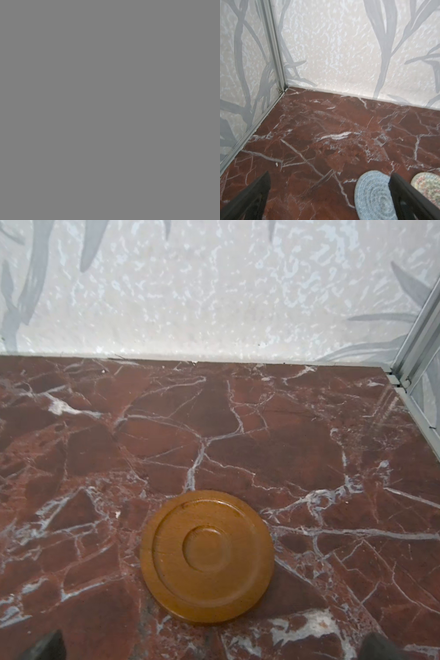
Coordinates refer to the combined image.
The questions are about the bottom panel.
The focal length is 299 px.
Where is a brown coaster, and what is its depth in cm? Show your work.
Location: (206, 556)
Edges: (140, 556), (273, 556)
Size in the image = 273 - 140 = 133 px
Actual size ≈ 10.7 cm
Distance from the camera = focal length · actual size / size in the image = 299 · 10.7 / 133 = 24.1 cm
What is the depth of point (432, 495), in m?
0.301
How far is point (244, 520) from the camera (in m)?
0.263
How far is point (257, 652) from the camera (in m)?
0.211
